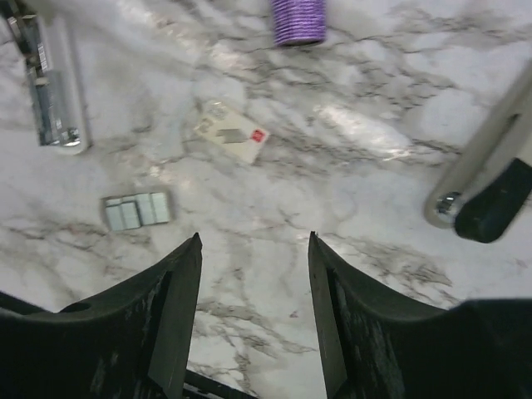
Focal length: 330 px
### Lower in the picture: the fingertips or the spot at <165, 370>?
the spot at <165, 370>

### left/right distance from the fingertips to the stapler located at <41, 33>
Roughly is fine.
148 mm left

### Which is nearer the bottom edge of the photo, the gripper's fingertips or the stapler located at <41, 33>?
the gripper's fingertips

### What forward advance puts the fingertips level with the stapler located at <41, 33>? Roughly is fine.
about 150 mm

